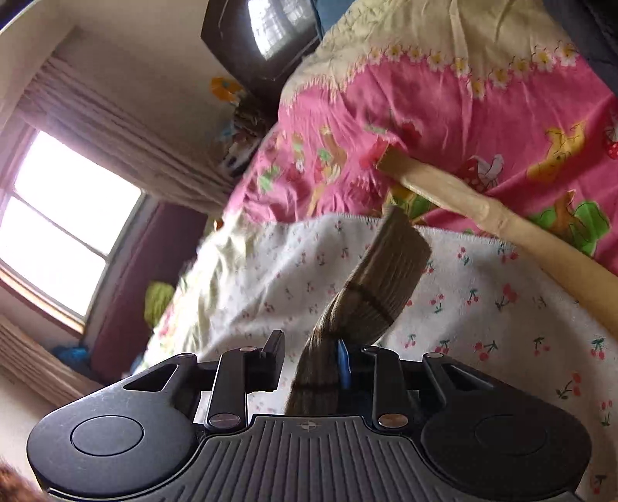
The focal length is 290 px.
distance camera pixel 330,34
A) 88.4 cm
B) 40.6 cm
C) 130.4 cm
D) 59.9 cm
B) 40.6 cm
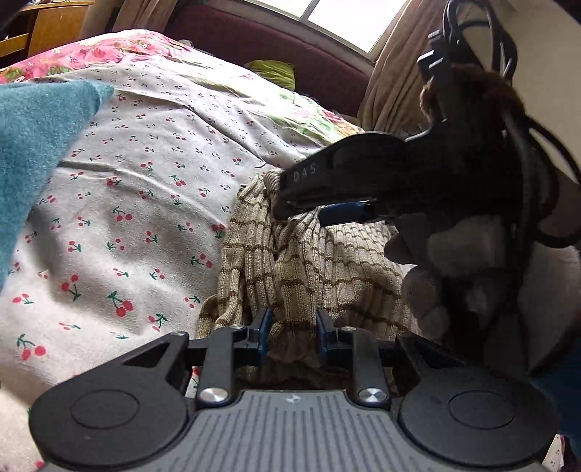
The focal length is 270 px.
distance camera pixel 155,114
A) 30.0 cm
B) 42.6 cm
A) 30.0 cm
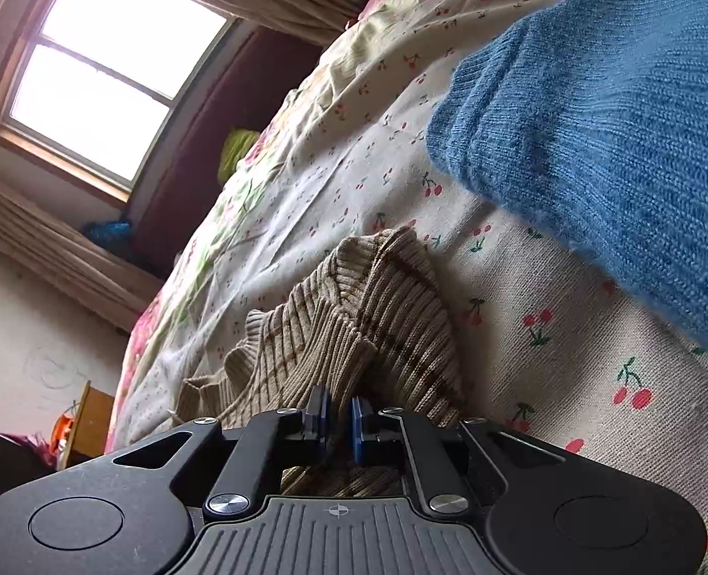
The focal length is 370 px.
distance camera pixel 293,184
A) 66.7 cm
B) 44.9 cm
B) 44.9 cm
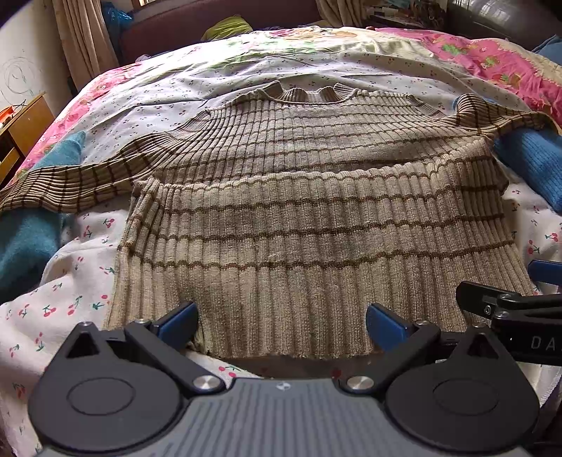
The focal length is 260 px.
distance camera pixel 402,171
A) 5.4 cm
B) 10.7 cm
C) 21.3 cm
C) 21.3 cm
